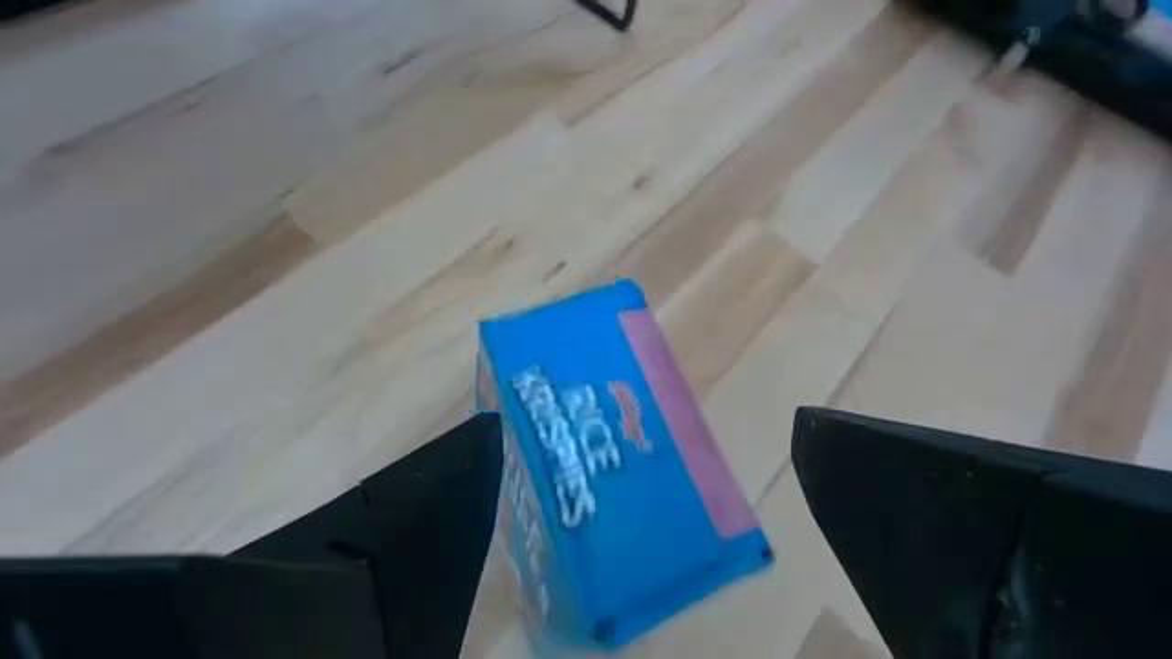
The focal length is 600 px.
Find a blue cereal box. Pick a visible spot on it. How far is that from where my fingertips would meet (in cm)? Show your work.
Where the fingertips would meet: at (646, 437), depth ≈ 11.0 cm
Blue cereal box: at (632, 533), depth ≈ 11.4 cm
Forward = object depth - fingertip depth = 11.4 - 11.0 = 0.4 cm
Right of the fingertips ≈ -0.2 cm
Down from the fingertips ≈ 1.9 cm
Distance = sqrt(forward^2 + right^2 + down^2) = sqrt(0.4^2 + (-0.2)^2 + 1.9^2) = 2.0 cm
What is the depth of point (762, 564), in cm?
11.6
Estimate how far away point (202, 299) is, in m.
0.26
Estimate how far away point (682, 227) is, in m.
0.32
